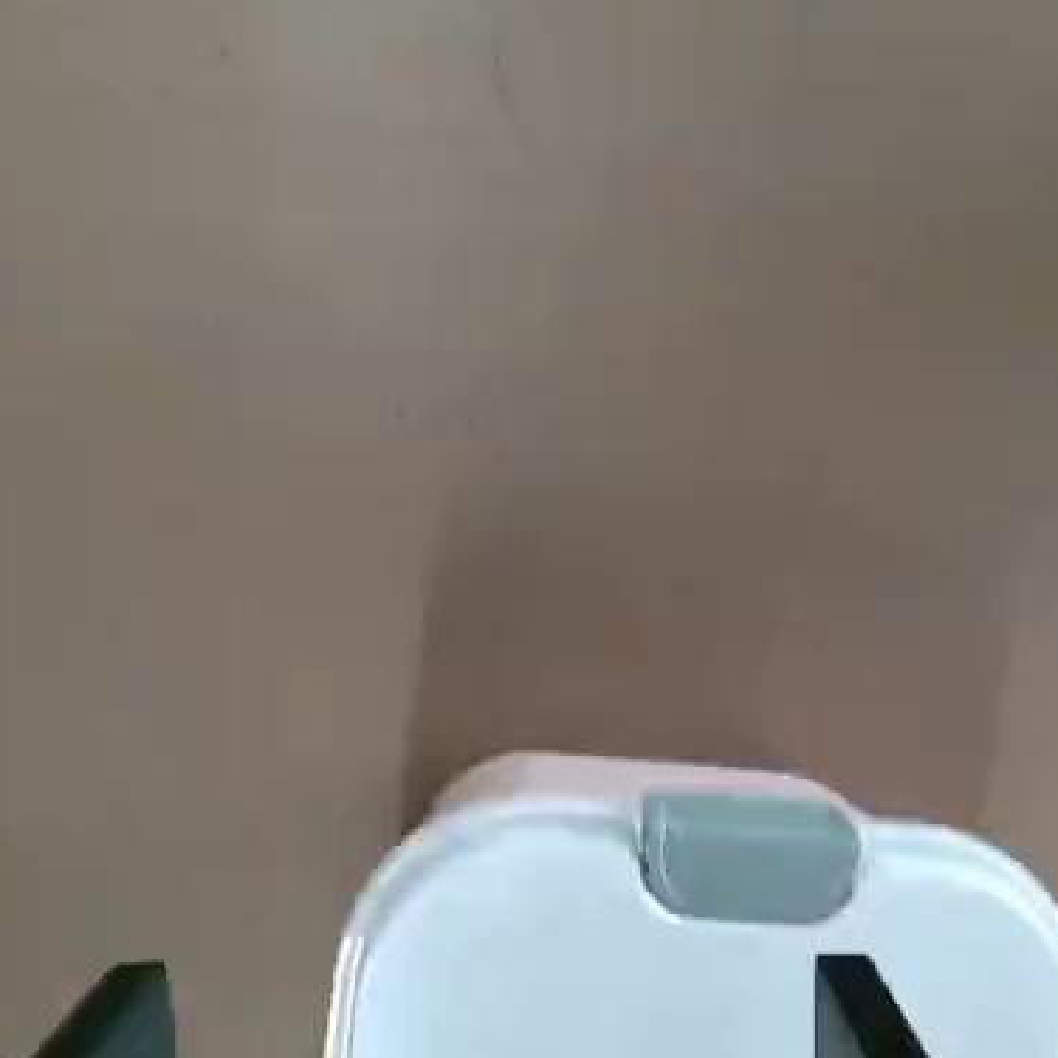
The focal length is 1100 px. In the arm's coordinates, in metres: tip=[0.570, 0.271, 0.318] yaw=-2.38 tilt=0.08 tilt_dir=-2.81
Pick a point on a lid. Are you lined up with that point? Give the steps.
Lid: at (560, 1031)
Going straight down, the gripper lands at: (490, 601)
Offset right in the image ~ 0.017 m
Offset up in the image ~ -0.102 m
Image right, in the arm's axes = (cos(yaw), sin(yaw)) = (cos(-2.38), sin(-2.38)) = (-0.724, -0.690)
Image up, in the arm's axes = (-sin(yaw), cos(yaw)) = (0.690, -0.724)
Move = offset right * image right + offset up * image up = 0.017 * (-0.724, -0.690) + (-0.102) * (0.690, -0.724) = (-0.083, 0.062) m
New position = tip + move = (0.570, 0.271) + (-0.083, 0.062) = (0.487, 0.333) m
Distance to move = sqrt((-0.083)**2 + 0.062**2) = 0.104 m
Lined up (within 0.02 m)? 0.104 >= 0.02, so no
